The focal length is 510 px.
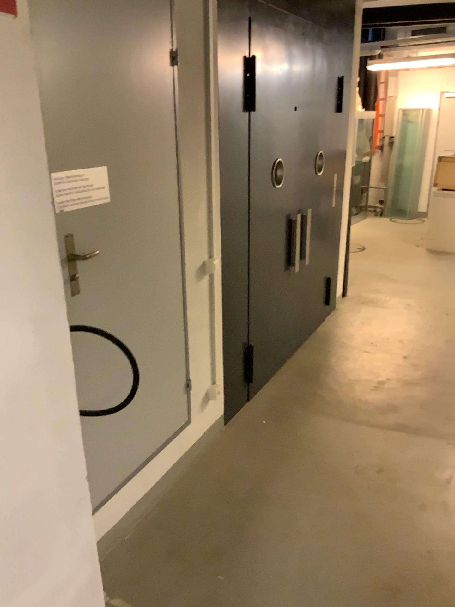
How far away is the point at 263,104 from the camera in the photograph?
3.11 metres

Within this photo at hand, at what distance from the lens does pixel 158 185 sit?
7.45ft

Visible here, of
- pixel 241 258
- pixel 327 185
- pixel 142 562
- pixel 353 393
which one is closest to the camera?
pixel 142 562

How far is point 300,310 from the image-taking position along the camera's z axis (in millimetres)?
4383

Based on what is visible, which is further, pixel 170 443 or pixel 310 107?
pixel 310 107

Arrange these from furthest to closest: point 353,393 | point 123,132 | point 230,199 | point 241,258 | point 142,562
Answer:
1. point 353,393
2. point 241,258
3. point 230,199
4. point 142,562
5. point 123,132

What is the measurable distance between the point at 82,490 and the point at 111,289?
0.92m

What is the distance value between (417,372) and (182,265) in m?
2.35

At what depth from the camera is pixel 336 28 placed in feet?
13.6

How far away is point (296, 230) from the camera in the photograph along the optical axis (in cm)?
394

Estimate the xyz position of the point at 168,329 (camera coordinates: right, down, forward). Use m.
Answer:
(-0.29, 0.16, 2.53)

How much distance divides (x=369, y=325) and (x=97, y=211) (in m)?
3.58

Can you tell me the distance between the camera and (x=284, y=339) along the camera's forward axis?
160 inches

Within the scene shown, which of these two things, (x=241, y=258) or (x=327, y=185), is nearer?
(x=241, y=258)

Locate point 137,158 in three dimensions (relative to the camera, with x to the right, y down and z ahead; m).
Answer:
(-0.37, -0.57, 2.10)

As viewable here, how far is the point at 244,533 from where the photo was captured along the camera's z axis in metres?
2.43

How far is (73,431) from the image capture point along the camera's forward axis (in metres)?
1.26

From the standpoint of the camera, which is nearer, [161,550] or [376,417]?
[161,550]

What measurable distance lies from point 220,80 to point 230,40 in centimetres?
23

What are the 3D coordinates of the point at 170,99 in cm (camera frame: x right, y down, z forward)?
(-25, -87, 225)

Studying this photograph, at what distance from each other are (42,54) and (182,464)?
2.18 meters

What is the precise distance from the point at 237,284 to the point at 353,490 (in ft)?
4.47

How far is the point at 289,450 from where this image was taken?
3.05 m
